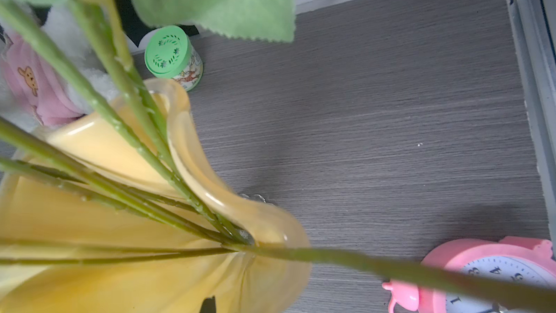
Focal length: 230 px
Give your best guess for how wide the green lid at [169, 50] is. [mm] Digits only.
68
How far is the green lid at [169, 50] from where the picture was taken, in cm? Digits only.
32.1
